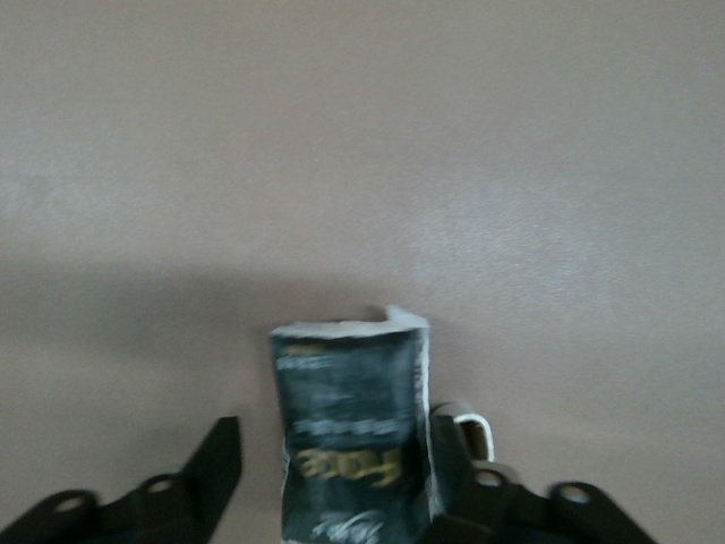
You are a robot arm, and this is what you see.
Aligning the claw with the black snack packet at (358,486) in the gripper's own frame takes 0.3 inches to the right and 0.3 inches down.
